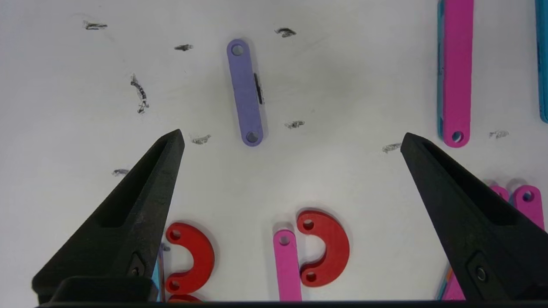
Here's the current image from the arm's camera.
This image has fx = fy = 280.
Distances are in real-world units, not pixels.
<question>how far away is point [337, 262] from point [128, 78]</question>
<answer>24.4 centimeters</answer>
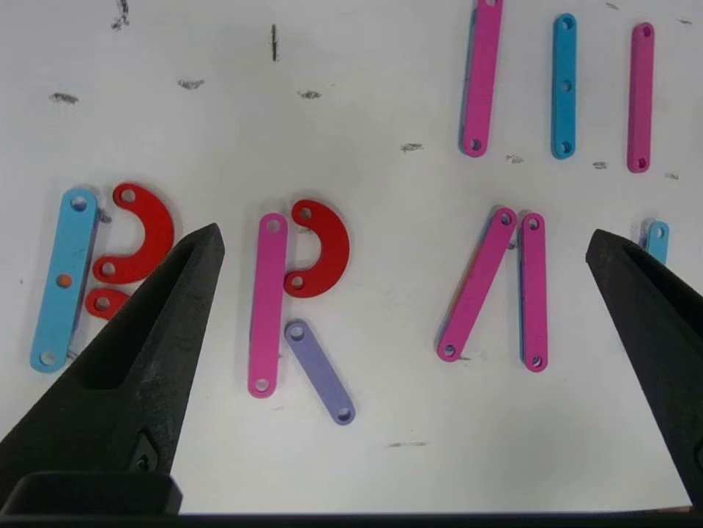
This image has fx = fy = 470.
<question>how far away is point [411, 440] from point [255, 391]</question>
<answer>13.1 centimeters</answer>
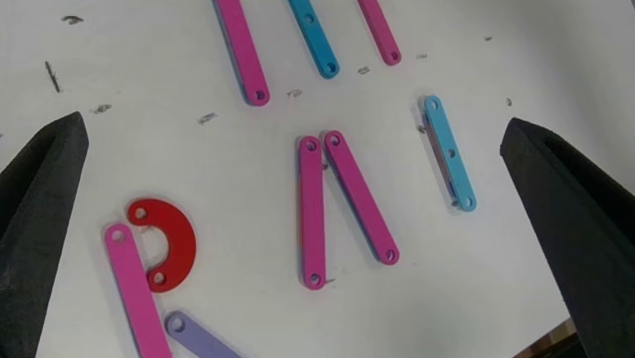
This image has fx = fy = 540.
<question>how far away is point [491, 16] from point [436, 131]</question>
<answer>18.4 centimeters</answer>
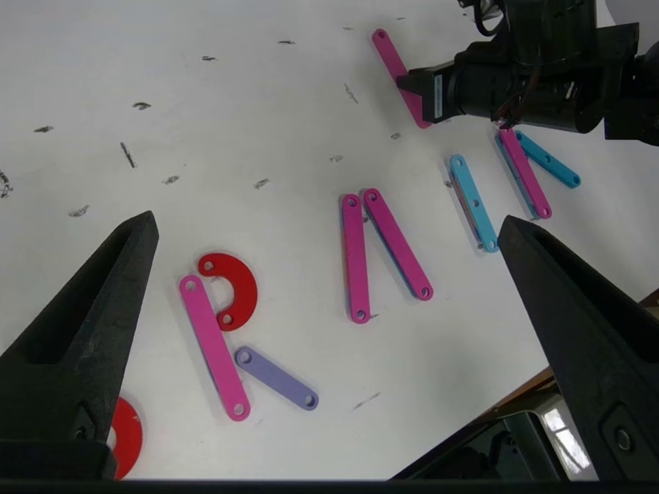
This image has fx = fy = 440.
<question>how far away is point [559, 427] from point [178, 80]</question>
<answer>60.4 centimeters</answer>
